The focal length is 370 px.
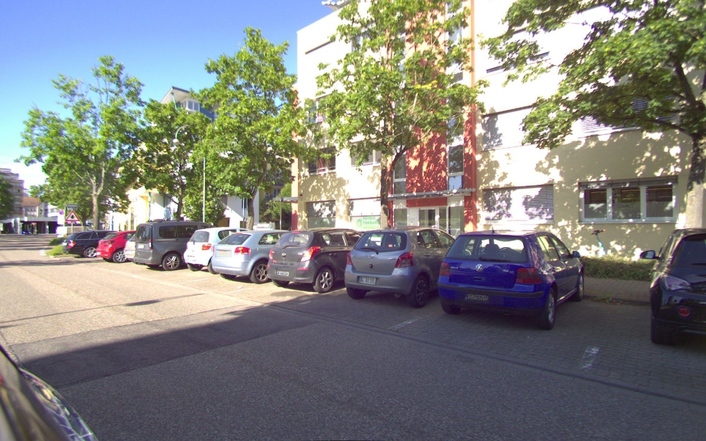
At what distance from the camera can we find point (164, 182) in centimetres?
2631

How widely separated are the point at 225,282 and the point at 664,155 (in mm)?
15363

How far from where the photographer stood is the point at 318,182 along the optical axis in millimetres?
24236

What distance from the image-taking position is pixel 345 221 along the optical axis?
2266cm

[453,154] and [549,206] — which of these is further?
[453,154]

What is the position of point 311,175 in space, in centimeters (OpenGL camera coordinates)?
(-261, 305, -2623)

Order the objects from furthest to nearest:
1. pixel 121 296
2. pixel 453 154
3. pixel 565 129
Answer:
pixel 453 154 > pixel 565 129 > pixel 121 296

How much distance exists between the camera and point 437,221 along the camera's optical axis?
1816 cm

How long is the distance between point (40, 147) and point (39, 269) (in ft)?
38.0

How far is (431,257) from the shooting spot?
6040 millimetres

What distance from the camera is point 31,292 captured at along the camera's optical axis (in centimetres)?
959

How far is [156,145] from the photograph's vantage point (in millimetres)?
25924

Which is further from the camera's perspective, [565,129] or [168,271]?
[168,271]

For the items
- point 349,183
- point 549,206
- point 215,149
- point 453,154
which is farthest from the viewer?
point 349,183

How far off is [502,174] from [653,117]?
753 cm

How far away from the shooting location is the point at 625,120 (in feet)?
31.9

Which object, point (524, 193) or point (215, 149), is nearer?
point (524, 193)

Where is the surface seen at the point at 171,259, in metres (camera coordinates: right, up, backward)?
(-6.38, -1.42, -13.27)

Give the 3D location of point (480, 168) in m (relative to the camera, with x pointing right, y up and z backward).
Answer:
(6.20, 2.28, -17.13)

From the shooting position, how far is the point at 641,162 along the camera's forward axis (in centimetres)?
1327

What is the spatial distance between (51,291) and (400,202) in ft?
45.3

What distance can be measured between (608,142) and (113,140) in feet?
86.6

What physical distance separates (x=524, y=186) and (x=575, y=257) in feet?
32.5
